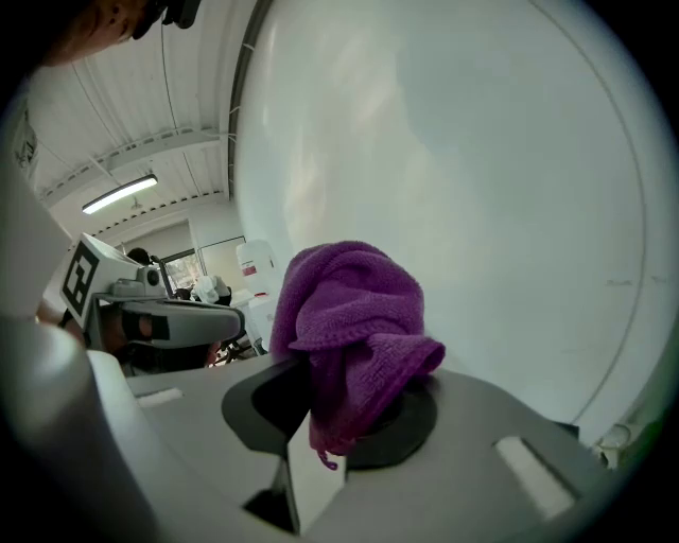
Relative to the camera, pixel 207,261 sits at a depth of 2.873 meters.
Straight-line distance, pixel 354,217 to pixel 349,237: 0.056 meters.
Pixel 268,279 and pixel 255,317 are 0.328 meters apart.
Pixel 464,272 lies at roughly 0.214 meters from the camera.
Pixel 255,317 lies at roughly 1.123 meters from the camera.
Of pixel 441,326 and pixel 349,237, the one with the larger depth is pixel 349,237.
